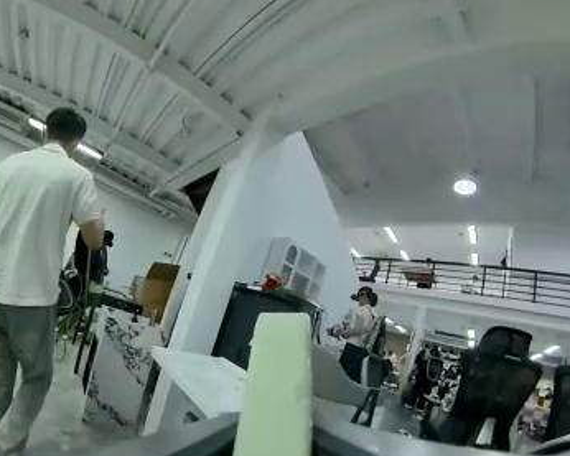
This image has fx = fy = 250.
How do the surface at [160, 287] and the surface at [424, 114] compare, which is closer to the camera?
the surface at [160, 287]
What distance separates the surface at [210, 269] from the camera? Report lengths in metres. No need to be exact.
1.6m
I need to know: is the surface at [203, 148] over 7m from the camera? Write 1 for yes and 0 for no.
0
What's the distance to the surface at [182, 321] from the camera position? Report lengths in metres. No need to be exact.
1.5m
